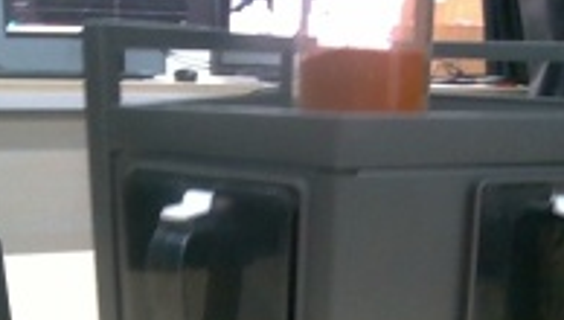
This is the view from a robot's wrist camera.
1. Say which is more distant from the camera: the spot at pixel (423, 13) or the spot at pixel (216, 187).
The spot at pixel (423, 13)
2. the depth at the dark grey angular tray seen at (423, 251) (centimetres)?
20.7 centimetres
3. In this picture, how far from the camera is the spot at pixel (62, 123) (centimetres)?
154.8 centimetres
